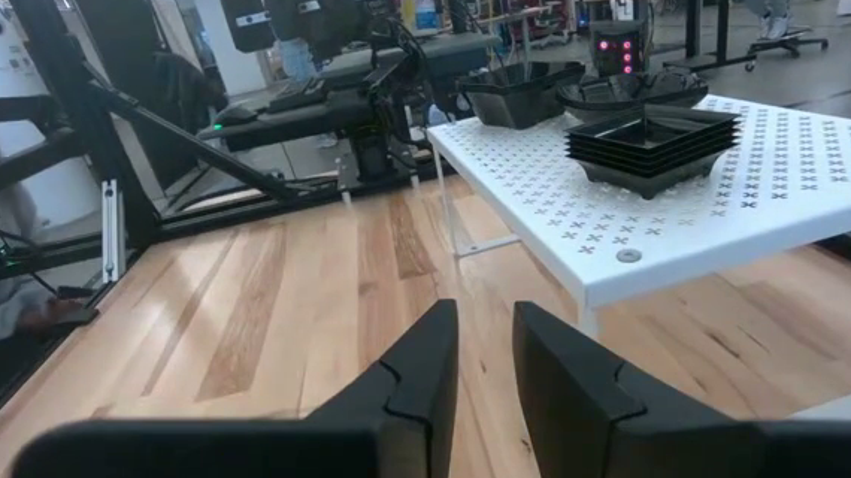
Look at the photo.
what move, relative to the hand itself, reaches the white perforated metal rack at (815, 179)
Answer in metres. Roughly is fine.
=> right by 0.17 meters, up by 0.00 meters, forward by 0.13 meters
